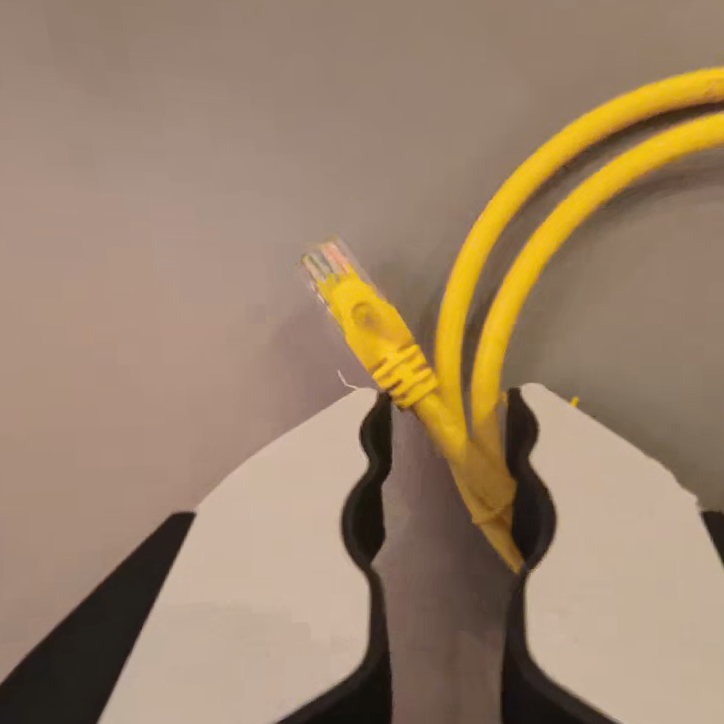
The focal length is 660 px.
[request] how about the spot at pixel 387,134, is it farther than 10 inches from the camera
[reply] no
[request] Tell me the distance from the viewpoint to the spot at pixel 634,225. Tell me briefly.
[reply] Its depth is about 5.8 inches.
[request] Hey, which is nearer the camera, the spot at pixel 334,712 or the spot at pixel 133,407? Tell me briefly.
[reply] Going with the spot at pixel 334,712.
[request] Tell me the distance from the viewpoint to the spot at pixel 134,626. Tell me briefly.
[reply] That's 3.0 inches.
